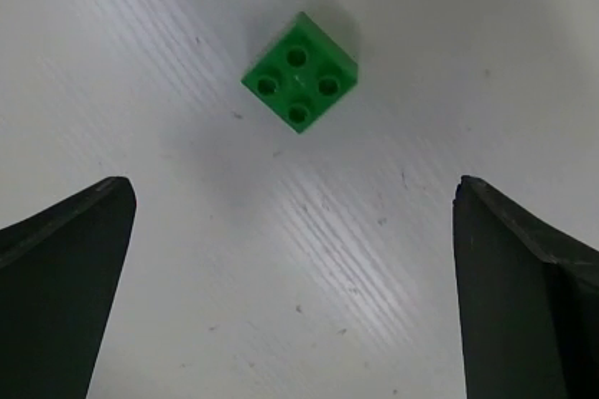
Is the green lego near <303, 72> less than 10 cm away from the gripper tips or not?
Yes.
